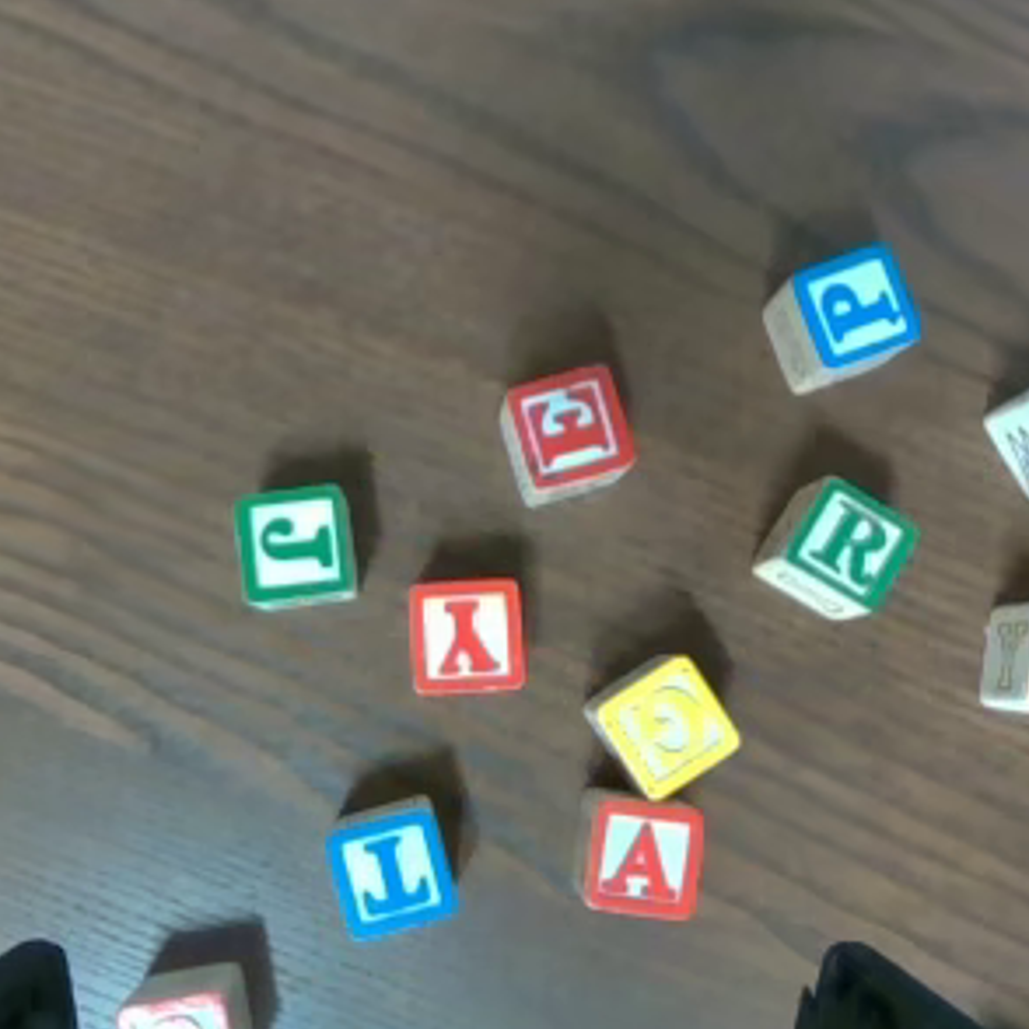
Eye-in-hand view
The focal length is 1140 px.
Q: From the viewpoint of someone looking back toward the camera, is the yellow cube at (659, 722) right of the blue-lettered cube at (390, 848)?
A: no
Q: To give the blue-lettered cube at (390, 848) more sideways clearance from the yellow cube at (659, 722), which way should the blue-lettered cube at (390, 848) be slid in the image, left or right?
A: left
